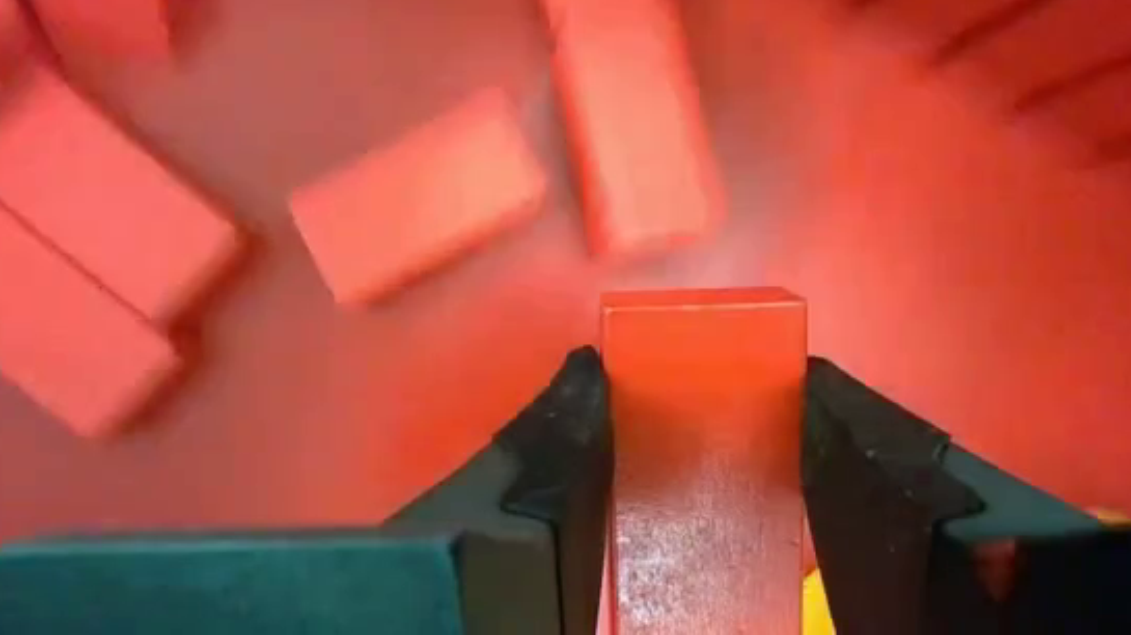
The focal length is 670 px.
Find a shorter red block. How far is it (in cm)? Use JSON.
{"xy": [640, 140], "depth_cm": 18.3}
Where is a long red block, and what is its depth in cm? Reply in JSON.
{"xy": [67, 343], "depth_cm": 16.1}
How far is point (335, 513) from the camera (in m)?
0.18
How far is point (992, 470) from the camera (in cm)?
6.8
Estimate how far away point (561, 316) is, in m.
0.20
